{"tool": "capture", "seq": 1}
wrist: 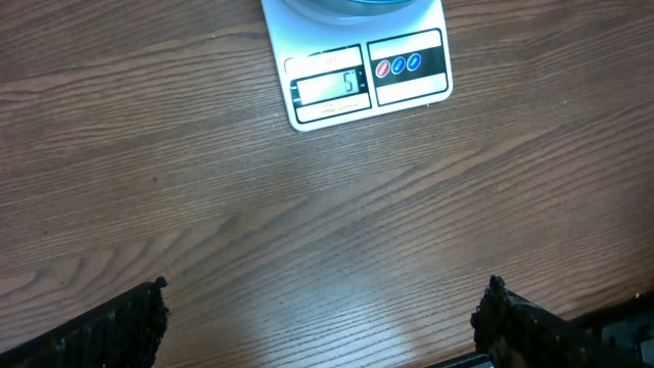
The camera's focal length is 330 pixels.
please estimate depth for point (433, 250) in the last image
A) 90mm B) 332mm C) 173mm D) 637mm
B
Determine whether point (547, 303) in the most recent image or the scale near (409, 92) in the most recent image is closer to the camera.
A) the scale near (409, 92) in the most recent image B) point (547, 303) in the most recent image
A
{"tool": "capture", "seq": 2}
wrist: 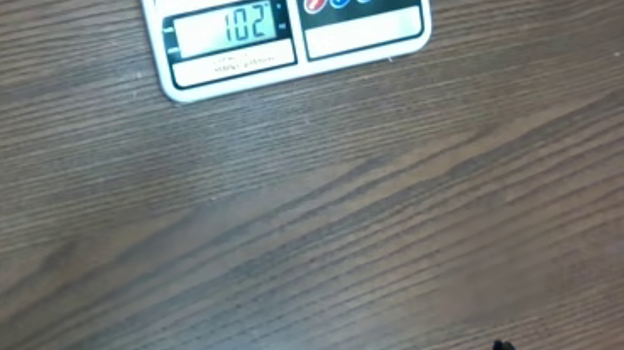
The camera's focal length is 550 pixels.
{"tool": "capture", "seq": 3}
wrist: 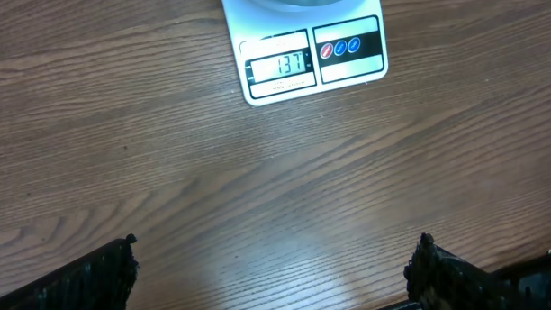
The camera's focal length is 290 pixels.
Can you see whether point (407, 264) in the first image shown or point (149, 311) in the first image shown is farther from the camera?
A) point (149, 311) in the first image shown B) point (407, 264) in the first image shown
B
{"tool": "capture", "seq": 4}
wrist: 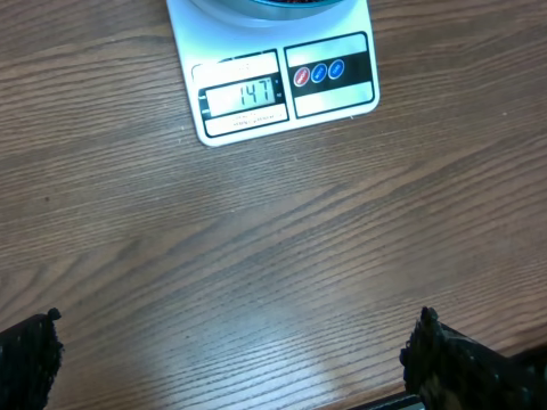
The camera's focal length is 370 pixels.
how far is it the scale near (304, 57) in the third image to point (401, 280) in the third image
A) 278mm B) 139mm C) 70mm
A
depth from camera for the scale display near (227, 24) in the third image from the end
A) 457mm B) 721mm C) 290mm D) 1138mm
C
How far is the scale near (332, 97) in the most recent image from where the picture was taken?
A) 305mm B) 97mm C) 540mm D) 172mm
A
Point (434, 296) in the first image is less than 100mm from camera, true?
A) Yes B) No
B
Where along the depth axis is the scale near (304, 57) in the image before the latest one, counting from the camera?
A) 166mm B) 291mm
B
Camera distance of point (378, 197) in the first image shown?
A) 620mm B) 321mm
B
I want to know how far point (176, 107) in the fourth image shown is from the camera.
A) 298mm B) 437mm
A
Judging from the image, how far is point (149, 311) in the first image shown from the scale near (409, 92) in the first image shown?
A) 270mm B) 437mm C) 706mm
A
